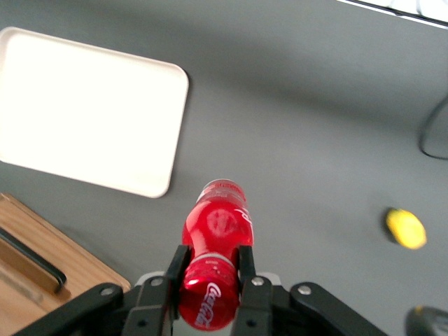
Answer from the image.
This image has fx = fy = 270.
For the surface at <25, 33> versus the coke bottle at <213, 262>, closer to the camera is the coke bottle at <213, 262>.
For the surface at <168, 272> versus the surface at <66, 76>, closer to the camera is the surface at <168, 272>.
A string stretched from the surface at <66, 76> to the coke bottle at <213, 262> would measure 21.5 inches.
